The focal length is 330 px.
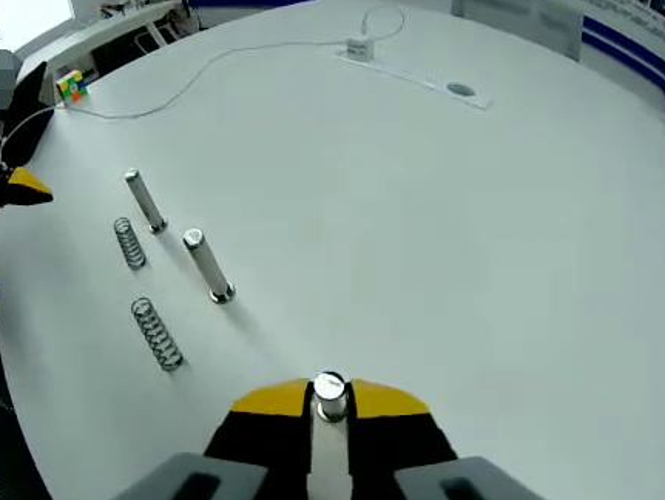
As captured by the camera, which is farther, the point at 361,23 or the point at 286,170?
the point at 361,23

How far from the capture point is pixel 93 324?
185mm

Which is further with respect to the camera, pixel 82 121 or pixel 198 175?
pixel 82 121

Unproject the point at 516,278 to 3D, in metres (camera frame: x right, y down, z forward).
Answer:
(0.130, 0.022, 0.205)

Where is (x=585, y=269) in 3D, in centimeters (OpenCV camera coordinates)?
(20.5, 2.0, 20.5)

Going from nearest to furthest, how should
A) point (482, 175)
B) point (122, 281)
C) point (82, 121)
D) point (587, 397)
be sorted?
point (587, 397)
point (122, 281)
point (482, 175)
point (82, 121)

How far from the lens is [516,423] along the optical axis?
5.74 inches

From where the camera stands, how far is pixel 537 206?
9.76 inches

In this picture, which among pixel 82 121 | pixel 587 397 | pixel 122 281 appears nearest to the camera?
pixel 587 397

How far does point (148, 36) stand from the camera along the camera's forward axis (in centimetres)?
163.0

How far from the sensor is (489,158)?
11.39 inches

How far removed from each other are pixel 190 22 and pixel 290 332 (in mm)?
2727

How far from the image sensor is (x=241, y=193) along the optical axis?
26.1 cm

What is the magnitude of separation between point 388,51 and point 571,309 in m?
0.490

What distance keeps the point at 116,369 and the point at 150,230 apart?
0.118 meters

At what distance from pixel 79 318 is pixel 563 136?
0.548 metres

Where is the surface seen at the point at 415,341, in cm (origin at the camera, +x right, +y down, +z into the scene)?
(4.9, 5.5, 18.2)

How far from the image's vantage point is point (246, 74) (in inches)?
16.71

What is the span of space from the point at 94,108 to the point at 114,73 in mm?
205

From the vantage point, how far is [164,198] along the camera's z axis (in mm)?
262

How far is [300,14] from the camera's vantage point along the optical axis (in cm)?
69.4

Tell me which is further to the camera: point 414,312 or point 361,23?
point 361,23

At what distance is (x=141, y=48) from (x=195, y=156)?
2.250 meters
